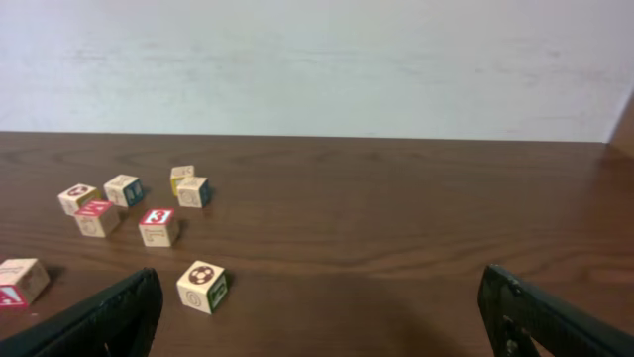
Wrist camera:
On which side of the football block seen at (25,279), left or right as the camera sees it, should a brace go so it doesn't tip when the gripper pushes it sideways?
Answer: left
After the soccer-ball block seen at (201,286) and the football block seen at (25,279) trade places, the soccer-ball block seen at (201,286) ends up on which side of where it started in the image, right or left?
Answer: left
